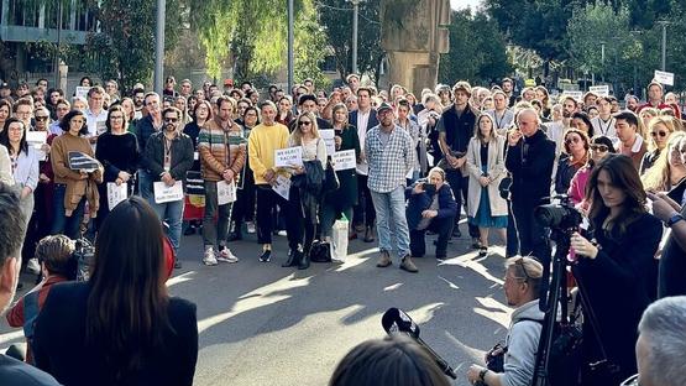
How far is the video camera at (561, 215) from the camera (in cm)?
546.5
